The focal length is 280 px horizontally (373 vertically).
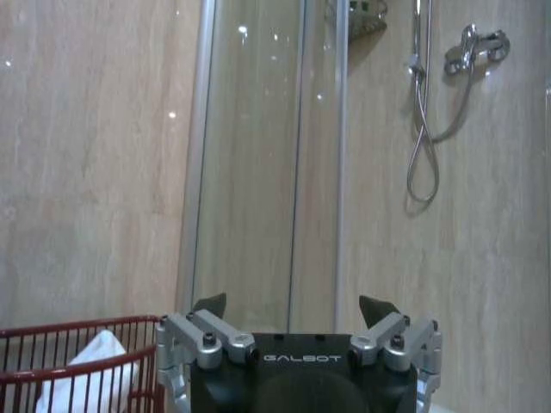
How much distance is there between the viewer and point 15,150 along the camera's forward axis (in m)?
0.41

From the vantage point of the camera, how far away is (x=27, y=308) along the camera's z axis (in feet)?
1.37

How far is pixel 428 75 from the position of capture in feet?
2.14

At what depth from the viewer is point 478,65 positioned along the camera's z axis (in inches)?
23.51

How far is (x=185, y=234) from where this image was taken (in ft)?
1.77

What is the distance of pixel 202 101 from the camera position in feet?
1.83
